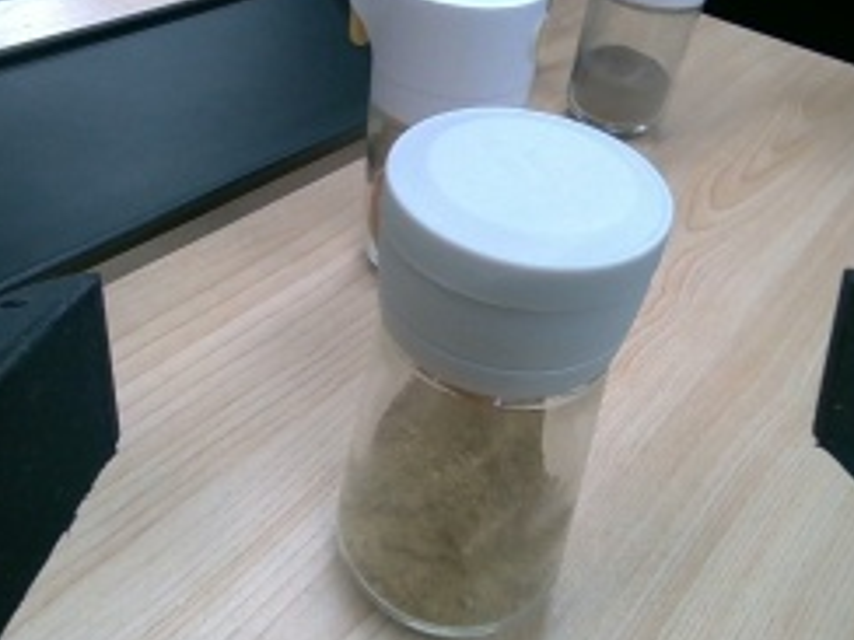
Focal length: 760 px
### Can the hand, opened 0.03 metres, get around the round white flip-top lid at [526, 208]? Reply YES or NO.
NO

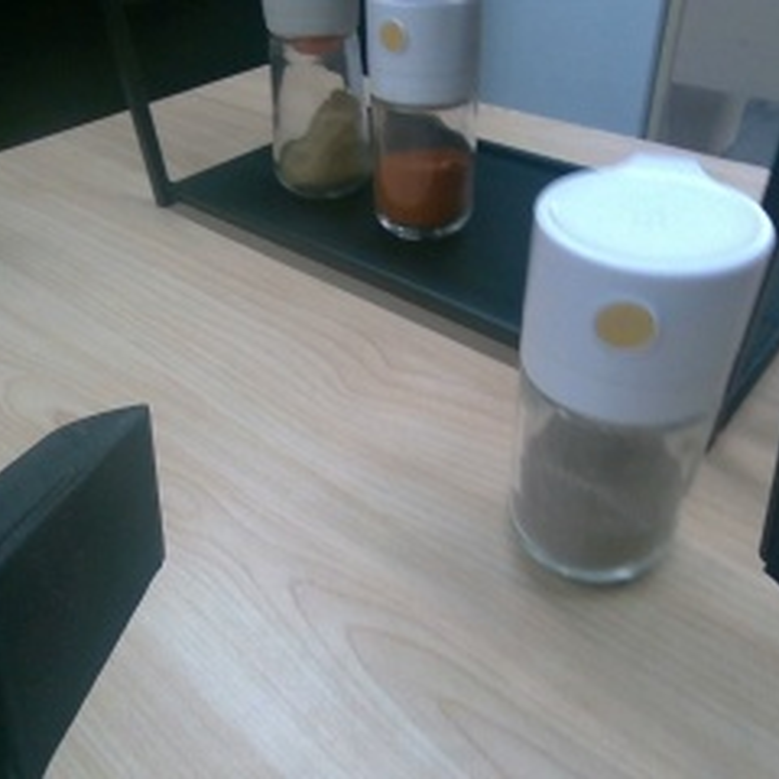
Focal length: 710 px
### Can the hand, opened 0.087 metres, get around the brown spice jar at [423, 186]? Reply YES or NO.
YES

